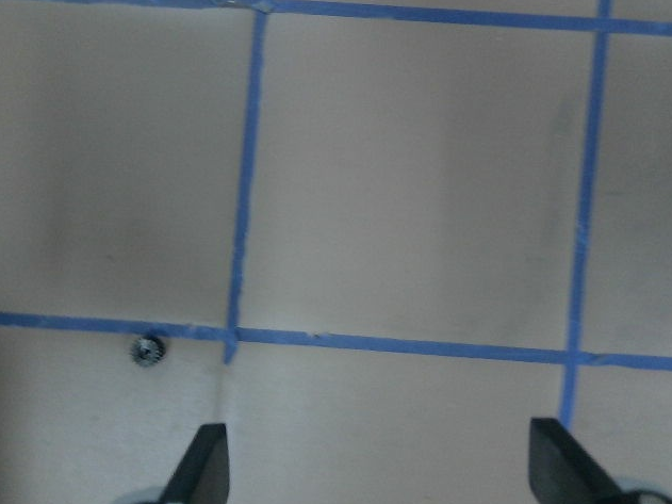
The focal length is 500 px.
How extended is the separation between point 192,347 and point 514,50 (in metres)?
0.327

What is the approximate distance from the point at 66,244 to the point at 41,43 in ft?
0.494

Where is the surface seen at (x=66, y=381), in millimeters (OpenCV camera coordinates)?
(-206, 99, 378)

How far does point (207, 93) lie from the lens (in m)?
0.367

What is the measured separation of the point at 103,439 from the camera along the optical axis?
0.380 metres

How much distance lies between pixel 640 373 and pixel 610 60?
23.6cm

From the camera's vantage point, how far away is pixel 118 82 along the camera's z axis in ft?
1.206

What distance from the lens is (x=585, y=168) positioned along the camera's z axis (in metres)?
0.367

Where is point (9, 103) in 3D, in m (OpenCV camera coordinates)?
(-0.244, -0.111, 0.369)

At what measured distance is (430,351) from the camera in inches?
14.68

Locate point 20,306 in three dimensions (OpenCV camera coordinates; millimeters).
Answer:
(-239, 41, 376)

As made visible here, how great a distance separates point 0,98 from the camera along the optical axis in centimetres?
36.9

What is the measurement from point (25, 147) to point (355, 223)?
0.831 feet

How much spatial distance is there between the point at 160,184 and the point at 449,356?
0.828ft

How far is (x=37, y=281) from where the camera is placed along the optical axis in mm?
375

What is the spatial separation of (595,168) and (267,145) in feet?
0.802

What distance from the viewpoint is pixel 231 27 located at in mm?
365

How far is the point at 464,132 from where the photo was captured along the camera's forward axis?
14.45 inches
